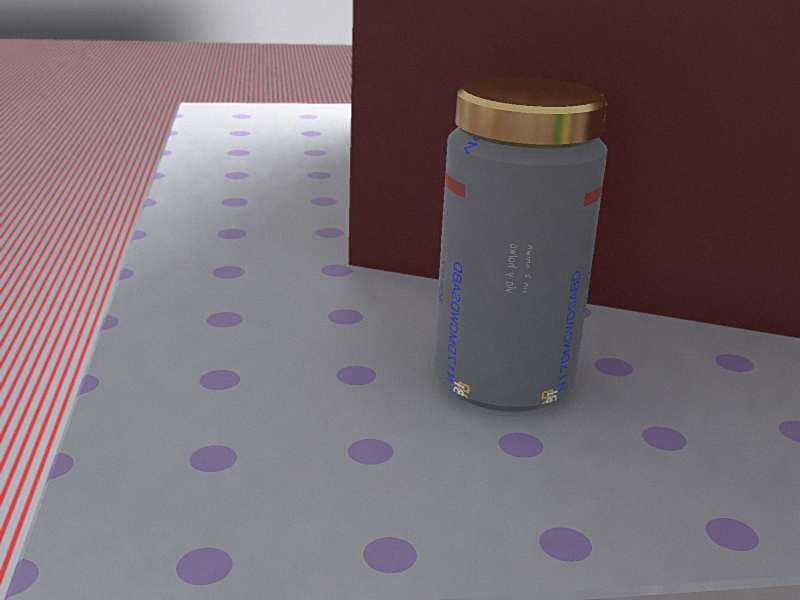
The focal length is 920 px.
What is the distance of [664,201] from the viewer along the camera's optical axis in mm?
445

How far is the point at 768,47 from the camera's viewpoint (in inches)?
15.94

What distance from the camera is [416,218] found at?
48.9 cm

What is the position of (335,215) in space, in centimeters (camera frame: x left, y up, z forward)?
(4.1, 5.4, 58.7)

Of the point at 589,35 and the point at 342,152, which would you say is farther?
the point at 342,152

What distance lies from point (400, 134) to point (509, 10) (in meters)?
0.083

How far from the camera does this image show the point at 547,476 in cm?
33.8

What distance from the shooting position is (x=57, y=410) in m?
1.511

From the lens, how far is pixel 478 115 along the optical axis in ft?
1.092

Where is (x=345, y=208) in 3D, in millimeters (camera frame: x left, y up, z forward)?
(36, 60, 600)

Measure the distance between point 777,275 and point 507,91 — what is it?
184 mm

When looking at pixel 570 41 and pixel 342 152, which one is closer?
pixel 570 41

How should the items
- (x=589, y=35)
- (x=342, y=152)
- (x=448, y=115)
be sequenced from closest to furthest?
(x=589, y=35)
(x=448, y=115)
(x=342, y=152)

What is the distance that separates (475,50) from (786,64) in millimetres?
141

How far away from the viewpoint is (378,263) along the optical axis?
507mm

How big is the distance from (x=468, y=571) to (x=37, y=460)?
4.071 ft

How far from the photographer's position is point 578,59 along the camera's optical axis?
43.2 cm

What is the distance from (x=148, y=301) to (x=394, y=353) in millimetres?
132

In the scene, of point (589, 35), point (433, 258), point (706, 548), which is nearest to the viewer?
point (706, 548)

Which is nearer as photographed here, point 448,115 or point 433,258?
point 448,115

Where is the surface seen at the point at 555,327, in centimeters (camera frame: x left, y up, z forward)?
(-6.1, -1.1, 35.9)

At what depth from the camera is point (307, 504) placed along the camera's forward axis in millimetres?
317

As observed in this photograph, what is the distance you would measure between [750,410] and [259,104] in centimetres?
59.3
